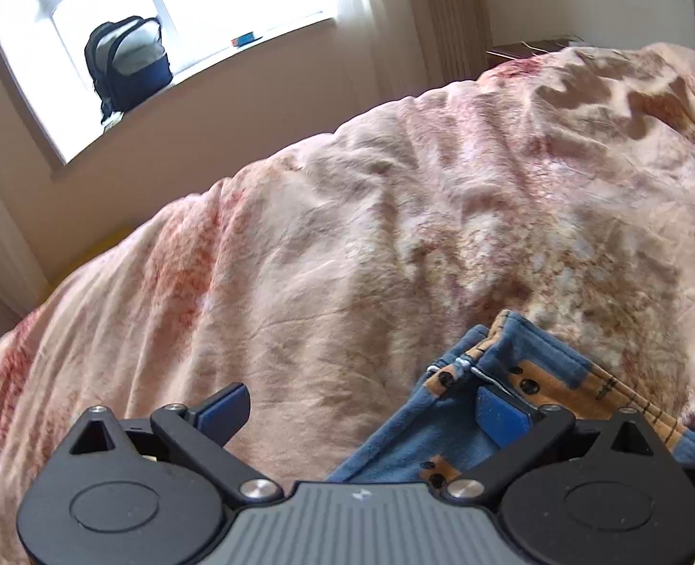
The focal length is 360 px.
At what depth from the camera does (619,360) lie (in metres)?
0.13

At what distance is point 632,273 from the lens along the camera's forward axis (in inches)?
5.75

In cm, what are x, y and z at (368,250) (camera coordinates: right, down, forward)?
(1.2, -1.9, 20.4)

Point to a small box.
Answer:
(245, 39)

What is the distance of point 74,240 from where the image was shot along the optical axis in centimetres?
120.8

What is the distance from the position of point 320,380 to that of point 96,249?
153.8 cm

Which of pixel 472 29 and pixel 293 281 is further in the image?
pixel 472 29

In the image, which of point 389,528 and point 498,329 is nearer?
point 389,528

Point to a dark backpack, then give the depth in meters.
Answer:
[128,61], 0.983 meters

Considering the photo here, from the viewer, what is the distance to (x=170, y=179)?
127.0 cm

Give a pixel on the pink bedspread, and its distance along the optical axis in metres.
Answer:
(359, 232), 0.216 metres

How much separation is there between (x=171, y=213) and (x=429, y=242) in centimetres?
23.1

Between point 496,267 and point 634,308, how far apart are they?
82 mm

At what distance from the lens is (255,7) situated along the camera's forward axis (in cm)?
144.2

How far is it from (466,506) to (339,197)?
0.720ft

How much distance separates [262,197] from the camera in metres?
0.26

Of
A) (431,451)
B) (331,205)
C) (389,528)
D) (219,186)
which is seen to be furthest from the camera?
(219,186)

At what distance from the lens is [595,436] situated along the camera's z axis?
2.66 inches

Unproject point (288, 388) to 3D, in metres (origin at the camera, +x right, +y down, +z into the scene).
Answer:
(-0.030, 0.053, 0.169)

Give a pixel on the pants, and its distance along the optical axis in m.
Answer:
[464, 428], 0.135 m

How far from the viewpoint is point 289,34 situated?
1.10 metres
